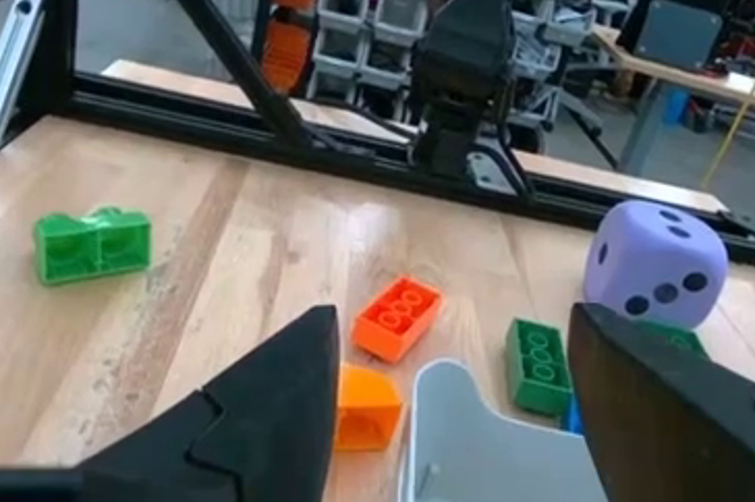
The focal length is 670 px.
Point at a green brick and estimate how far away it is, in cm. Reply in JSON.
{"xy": [96, 245], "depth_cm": 40.0}
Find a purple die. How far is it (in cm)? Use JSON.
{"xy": [658, 264], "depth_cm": 47.9}
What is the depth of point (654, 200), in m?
0.750
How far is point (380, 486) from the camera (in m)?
0.323
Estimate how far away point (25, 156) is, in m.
0.514
